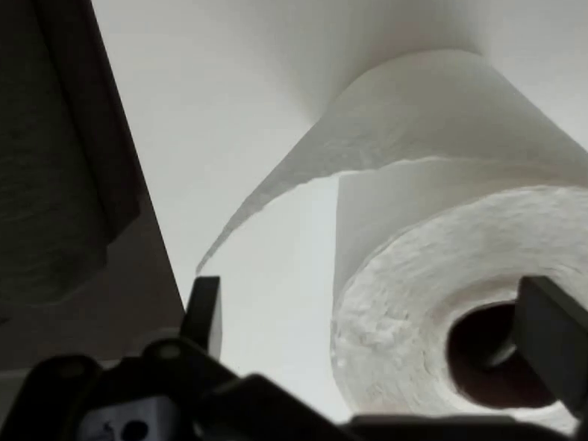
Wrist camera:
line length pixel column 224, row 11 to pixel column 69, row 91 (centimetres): 67.2
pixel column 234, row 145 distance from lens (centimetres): 46.2
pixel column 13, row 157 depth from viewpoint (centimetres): 84.1
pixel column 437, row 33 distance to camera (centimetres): 41.7
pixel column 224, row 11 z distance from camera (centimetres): 42.2
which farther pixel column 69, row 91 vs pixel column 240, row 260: pixel column 69, row 91
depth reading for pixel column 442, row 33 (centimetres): 41.7
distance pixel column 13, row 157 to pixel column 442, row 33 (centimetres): 69.6
